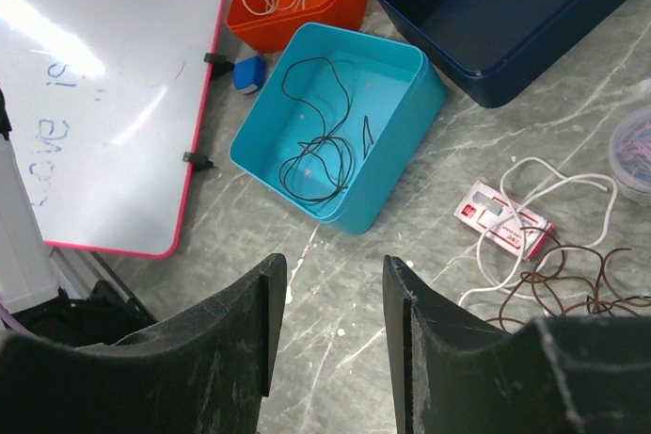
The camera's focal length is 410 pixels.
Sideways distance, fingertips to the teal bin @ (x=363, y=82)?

My estimate is 2.0 cm to the right.

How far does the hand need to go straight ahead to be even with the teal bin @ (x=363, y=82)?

Roughly 33.2 cm.

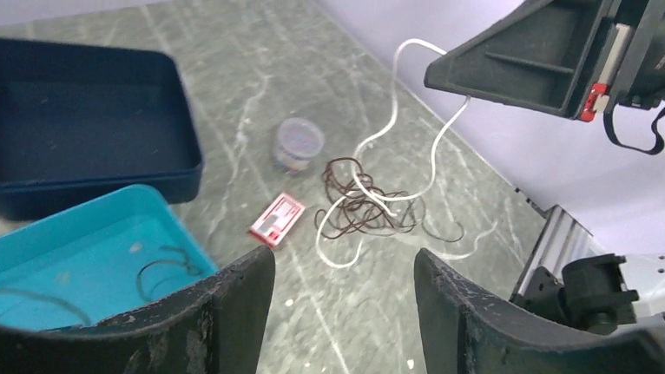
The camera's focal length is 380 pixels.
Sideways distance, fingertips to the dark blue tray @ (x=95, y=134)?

My estimate is 29.7 cm to the left.

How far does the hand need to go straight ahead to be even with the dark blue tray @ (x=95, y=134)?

Roughly 25.1 cm.

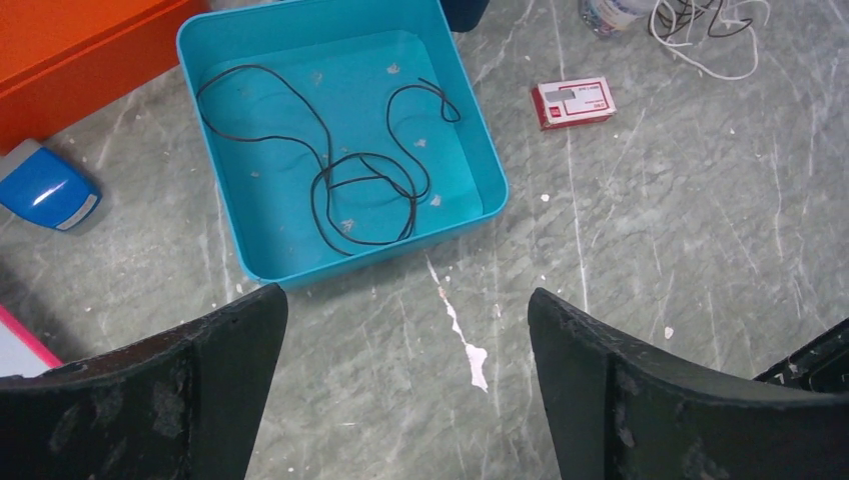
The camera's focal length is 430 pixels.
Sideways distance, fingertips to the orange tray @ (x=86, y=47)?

My estimate is 20.2 cm to the left.

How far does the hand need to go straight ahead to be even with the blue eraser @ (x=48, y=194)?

Roughly 11.3 cm.

